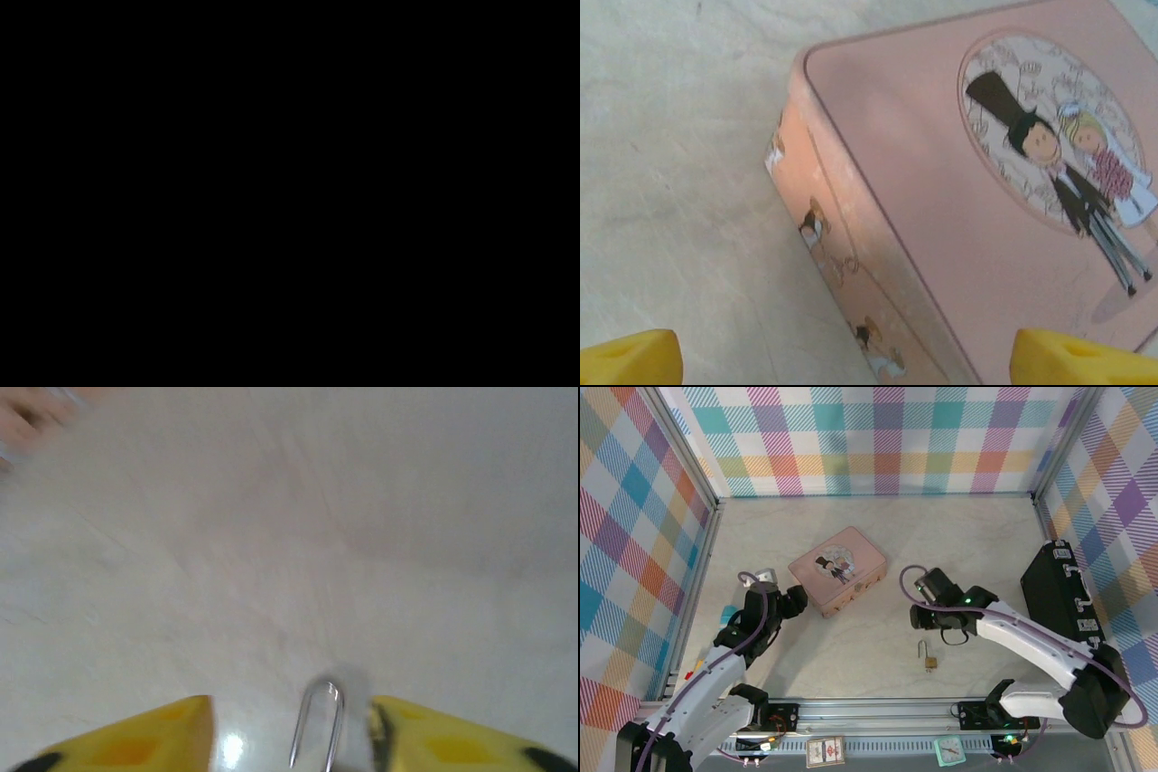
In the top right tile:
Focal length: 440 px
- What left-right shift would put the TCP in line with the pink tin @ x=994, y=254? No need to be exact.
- 6 cm to the right.
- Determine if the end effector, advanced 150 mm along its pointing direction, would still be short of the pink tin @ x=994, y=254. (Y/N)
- N
